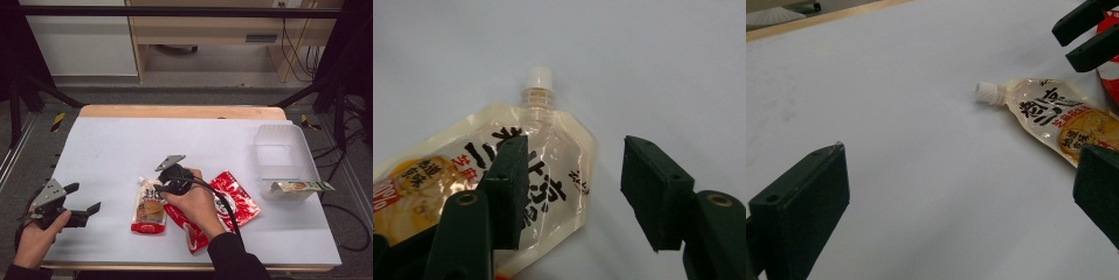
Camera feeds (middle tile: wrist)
- the white cap seen at x=538, y=77 breadth: 1.6 centimeters.
